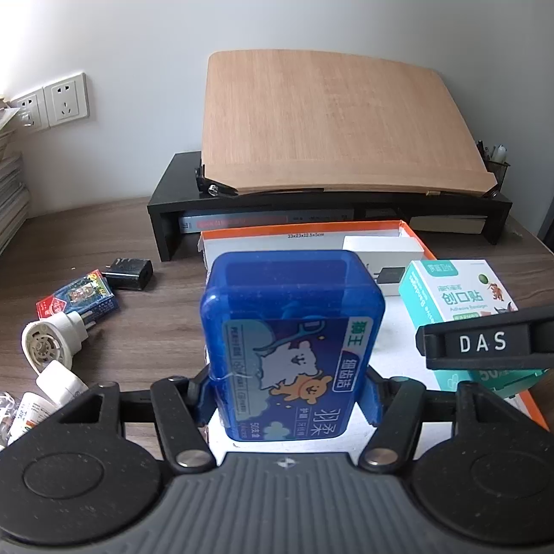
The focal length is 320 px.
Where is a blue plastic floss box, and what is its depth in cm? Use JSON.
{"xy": [290, 322], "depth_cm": 9.3}
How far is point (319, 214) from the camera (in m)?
0.416
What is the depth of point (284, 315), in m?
0.092
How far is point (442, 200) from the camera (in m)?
0.365
